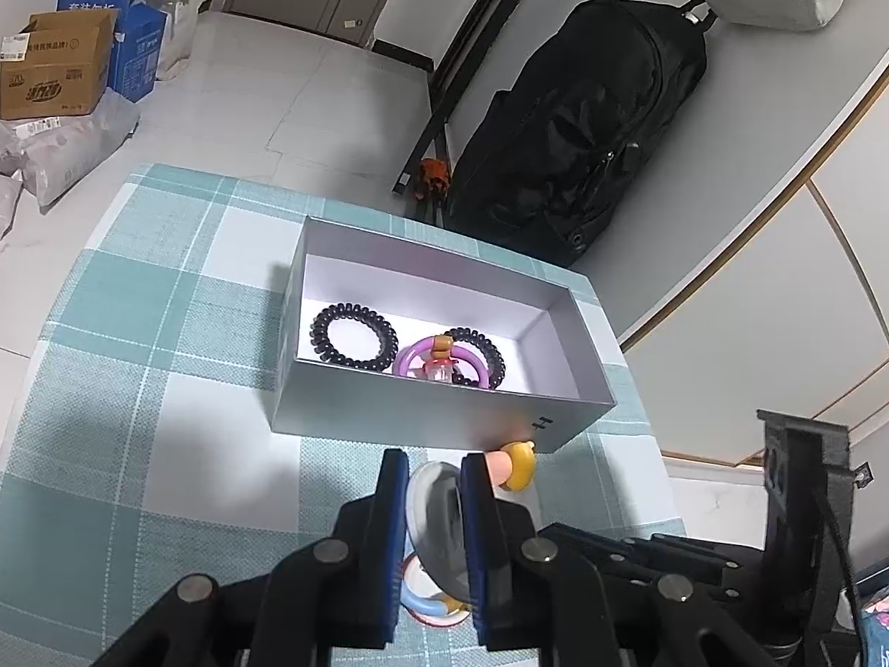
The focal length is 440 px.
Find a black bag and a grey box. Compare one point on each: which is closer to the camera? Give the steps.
Black bag: at (541, 179), depth ≈ 50.1 cm
Grey box: at (322, 399), depth ≈ 18.9 cm
Comparison: 18.9 < 50.1
Closer to the camera: grey box
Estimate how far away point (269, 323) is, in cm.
24.6
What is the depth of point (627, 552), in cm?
14.0
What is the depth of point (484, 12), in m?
1.595
